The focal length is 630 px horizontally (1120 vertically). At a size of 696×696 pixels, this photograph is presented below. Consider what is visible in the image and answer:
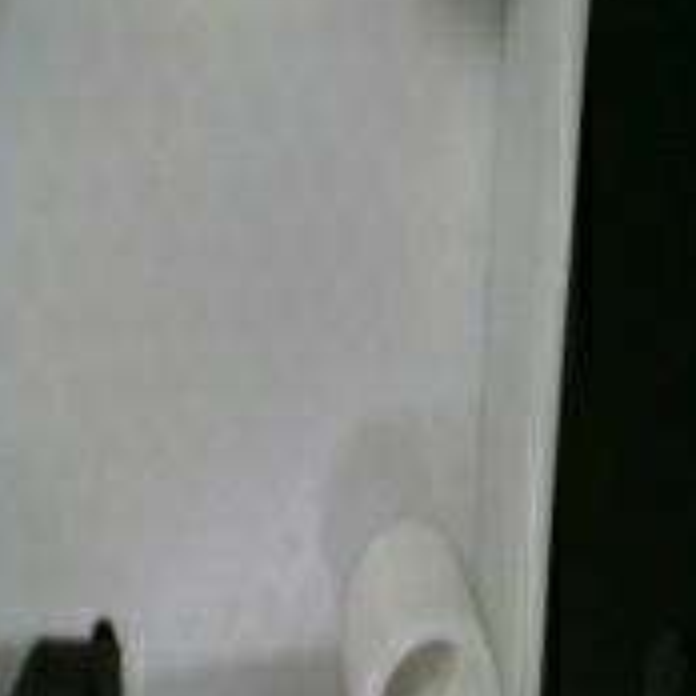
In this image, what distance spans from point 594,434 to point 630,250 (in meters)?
0.029

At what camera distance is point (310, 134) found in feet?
0.473

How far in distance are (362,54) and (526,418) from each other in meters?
0.062

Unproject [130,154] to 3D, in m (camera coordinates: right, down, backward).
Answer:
(-0.048, -0.024, -0.139)

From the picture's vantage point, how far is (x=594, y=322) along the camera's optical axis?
0.166 metres

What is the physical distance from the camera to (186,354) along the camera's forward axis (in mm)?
148

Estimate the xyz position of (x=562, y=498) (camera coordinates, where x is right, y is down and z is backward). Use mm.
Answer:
(58, 23, -173)

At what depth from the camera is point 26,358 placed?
0.466ft

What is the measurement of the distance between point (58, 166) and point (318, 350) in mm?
62

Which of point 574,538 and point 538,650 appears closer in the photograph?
point 538,650

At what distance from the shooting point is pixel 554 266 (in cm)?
14.0

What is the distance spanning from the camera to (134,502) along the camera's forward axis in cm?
15.2

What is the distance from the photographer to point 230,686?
0.536ft

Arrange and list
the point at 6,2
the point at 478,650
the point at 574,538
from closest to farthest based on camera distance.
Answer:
the point at 6,2, the point at 478,650, the point at 574,538

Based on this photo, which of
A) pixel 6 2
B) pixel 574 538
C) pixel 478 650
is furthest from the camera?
pixel 574 538

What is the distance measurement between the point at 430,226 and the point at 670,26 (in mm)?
65

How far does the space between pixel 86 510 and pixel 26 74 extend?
0.057 metres

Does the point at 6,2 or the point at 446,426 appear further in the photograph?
the point at 446,426

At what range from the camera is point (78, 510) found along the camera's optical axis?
0.491 feet

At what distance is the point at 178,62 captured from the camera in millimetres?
137

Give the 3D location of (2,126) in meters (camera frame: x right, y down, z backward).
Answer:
(-0.073, -0.027, -0.134)

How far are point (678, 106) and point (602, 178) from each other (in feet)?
0.070

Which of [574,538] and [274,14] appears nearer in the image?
[274,14]
